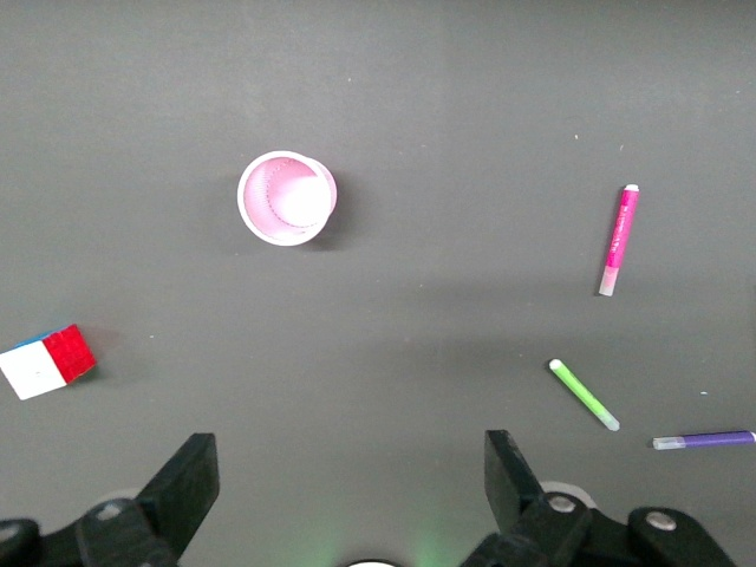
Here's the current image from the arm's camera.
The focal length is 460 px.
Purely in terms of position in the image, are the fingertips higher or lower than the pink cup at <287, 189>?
lower

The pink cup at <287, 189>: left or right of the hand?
left

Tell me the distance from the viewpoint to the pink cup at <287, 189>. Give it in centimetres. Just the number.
53

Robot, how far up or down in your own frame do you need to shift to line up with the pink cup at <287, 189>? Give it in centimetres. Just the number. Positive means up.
14

